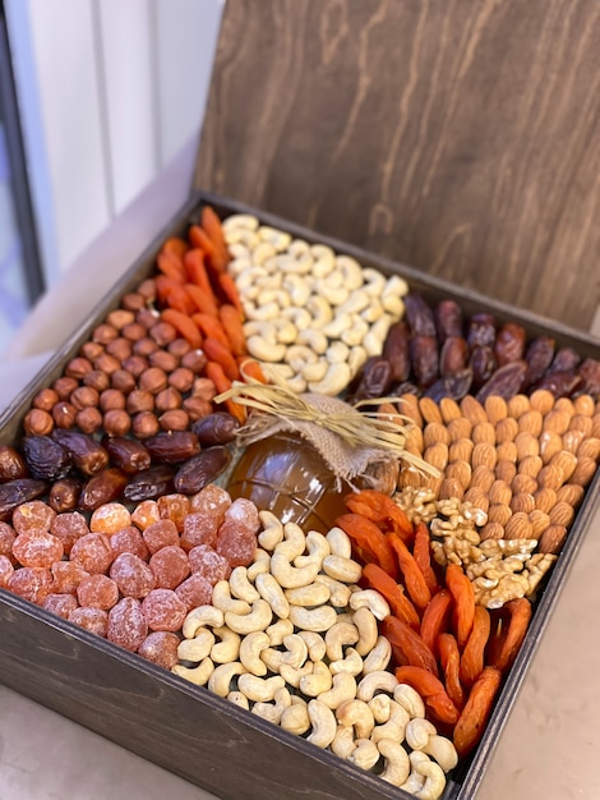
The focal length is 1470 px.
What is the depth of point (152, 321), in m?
0.87
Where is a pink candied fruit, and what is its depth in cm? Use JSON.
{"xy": [37, 548], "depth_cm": 74.5}
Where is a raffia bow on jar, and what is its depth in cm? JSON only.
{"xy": [313, 451], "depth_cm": 80.2}
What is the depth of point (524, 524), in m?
0.78
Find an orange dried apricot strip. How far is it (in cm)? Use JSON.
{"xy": [476, 711], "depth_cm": 70.8}
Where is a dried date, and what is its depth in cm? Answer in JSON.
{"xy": [202, 469], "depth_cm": 78.8}
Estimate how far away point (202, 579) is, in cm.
74.4
